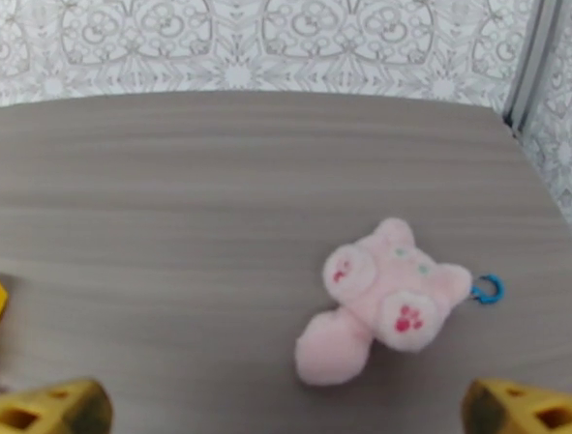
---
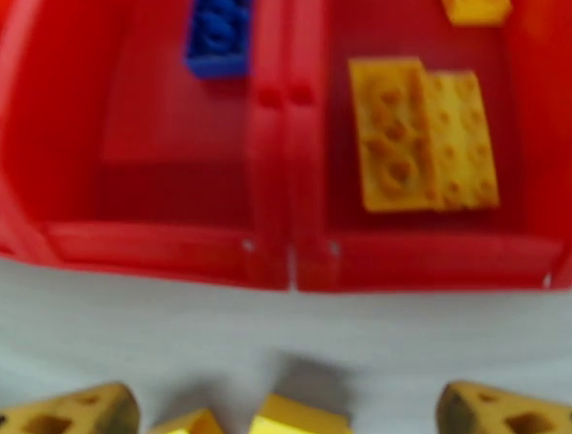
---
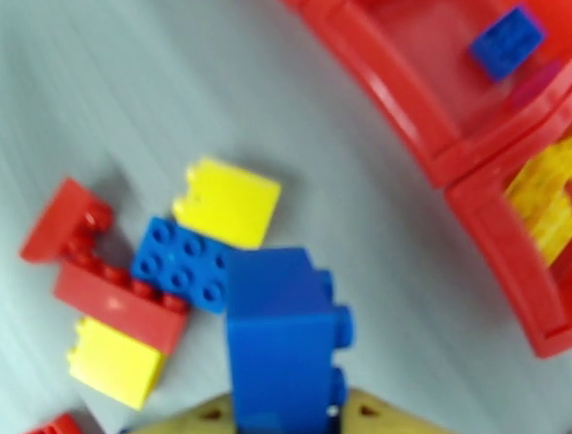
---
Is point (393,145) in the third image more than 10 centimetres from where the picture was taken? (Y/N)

Y.

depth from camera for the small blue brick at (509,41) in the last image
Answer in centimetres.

About 21.9 centimetres.

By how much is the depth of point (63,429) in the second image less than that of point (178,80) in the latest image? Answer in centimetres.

14.4 centimetres.

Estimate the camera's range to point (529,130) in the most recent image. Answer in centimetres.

About 15.5 centimetres.

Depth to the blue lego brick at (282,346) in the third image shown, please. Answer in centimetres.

About 6.5 centimetres.

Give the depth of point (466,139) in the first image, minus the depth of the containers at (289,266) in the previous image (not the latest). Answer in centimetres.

22.7 centimetres.

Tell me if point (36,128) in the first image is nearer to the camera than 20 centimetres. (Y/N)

N.

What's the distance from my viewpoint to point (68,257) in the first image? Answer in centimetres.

About 25.1 centimetres.

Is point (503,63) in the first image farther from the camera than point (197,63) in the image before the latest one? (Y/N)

Y.

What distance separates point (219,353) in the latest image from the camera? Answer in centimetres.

About 19.8 centimetres.

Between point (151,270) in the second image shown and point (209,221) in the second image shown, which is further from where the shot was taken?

Point (209,221) in the second image shown.

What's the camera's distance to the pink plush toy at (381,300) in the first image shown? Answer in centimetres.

About 19.5 centimetres.

